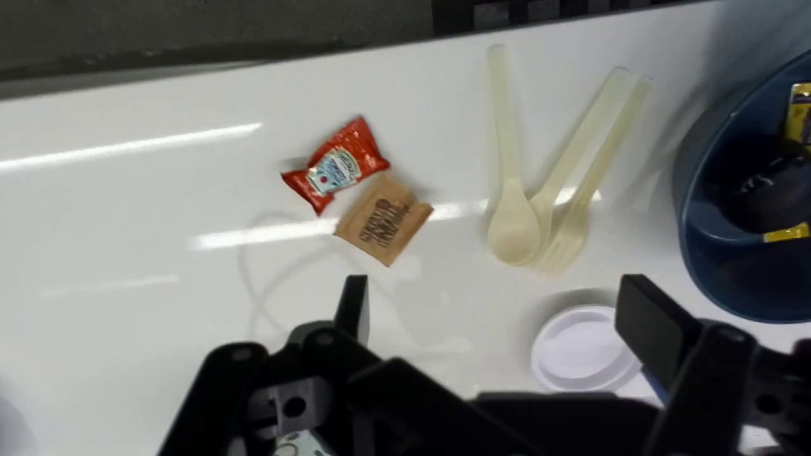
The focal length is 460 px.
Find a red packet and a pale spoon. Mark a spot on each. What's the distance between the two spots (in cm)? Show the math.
Red packet: at (361, 149), depth ≈ 31.2 cm
Pale spoon: at (513, 234), depth ≈ 33.0 cm
Offset in the image plane ≈ 12.1 cm
Depth offset = 33.0 - 31.2 = 1.8 cm
Straight-line distance = √(offset in the image plane² + depth offset²) = √(12.1² + 1.8²) = 12.2 cm
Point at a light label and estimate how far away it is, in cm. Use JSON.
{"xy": [334, 170], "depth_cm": 31.3}
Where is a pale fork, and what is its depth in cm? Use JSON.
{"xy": [566, 244], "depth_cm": 33.7}
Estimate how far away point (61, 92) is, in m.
0.30
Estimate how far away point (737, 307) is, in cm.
26.9
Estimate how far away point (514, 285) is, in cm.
36.3
